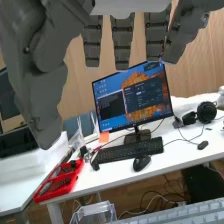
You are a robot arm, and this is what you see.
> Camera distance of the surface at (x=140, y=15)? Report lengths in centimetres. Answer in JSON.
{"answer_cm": 250.9}
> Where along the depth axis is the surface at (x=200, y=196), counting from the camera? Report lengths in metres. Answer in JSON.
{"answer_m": 0.771}
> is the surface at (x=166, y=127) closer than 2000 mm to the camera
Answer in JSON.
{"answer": true}
